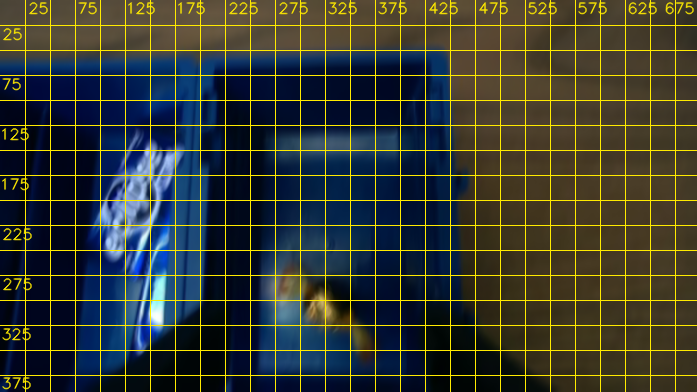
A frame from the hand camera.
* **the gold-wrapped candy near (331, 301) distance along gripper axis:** 7.7 centimetres
